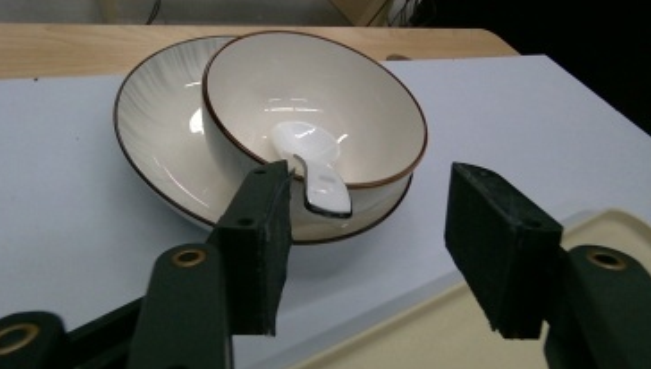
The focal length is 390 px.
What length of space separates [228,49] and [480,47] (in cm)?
46.5

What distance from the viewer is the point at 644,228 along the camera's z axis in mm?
312

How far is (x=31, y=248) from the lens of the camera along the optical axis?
177 mm

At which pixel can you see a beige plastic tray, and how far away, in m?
[596, 230], 0.304 m

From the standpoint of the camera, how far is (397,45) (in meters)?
0.473

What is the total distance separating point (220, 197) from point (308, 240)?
0.061 meters

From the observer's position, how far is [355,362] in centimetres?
18.0

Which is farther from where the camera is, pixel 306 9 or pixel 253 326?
pixel 306 9

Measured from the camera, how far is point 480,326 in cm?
21.4

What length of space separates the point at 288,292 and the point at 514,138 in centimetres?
28.2

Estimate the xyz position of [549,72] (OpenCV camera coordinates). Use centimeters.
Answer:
(29.9, -14.9, 51.1)

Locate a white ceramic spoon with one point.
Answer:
[308, 165]

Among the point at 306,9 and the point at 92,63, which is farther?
the point at 306,9

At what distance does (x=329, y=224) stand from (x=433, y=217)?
0.326 ft

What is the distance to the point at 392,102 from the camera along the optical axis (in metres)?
0.220

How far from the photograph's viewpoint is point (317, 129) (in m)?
0.228

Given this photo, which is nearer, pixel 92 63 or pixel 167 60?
pixel 167 60

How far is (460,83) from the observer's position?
41.4 cm

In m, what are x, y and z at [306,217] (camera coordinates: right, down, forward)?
(-0.009, 0.016, 0.183)
